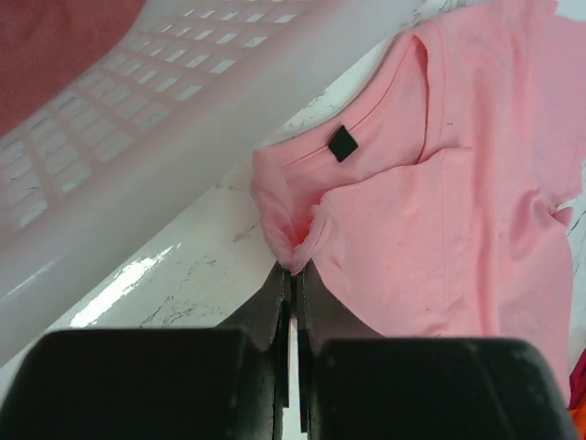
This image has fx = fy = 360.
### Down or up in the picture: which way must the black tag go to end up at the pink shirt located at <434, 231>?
Down

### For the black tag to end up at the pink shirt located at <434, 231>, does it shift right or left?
Right

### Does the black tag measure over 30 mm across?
No

